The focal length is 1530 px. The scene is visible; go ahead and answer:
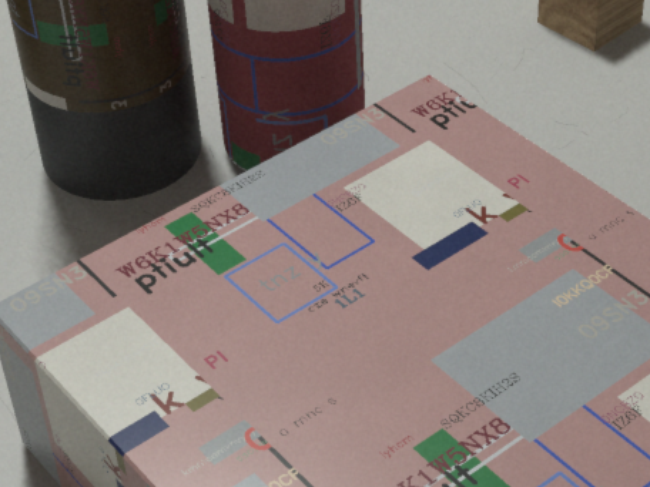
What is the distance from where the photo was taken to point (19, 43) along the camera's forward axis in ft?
1.714

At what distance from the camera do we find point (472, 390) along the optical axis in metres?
0.396

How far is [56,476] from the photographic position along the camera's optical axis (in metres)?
0.452

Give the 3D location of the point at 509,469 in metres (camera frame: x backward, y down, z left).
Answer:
(-0.377, 0.055, -0.045)

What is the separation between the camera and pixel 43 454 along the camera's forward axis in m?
0.453

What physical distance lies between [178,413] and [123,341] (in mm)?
32

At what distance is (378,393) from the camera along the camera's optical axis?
39.7cm

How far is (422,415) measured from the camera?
0.391 metres

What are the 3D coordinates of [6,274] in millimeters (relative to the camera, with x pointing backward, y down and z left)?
(-525, 11, 109)

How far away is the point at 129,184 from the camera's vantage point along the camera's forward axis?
1.793 feet

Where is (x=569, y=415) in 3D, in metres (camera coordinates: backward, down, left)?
(-0.389, 0.044, -0.062)

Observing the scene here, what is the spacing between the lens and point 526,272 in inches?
16.85

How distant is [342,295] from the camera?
16.72 inches
